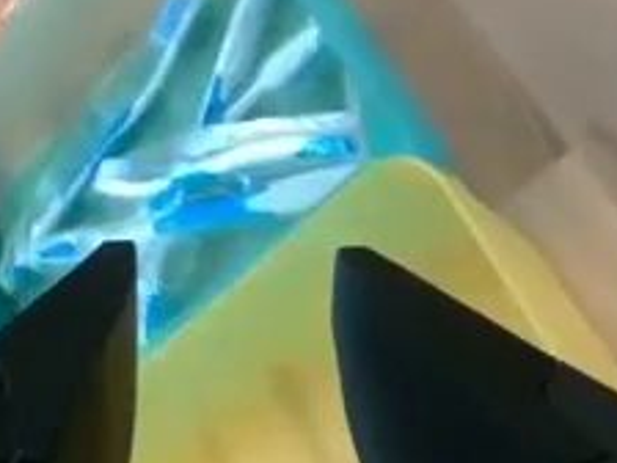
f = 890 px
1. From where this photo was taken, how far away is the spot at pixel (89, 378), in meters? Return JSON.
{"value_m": 0.070}
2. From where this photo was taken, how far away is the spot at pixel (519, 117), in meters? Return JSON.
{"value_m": 0.320}
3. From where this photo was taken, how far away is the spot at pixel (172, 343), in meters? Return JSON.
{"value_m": 0.309}
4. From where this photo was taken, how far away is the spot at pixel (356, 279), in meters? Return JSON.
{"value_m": 0.103}
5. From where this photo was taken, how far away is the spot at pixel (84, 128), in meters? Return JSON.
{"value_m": 0.456}
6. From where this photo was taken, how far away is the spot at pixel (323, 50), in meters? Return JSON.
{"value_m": 0.368}
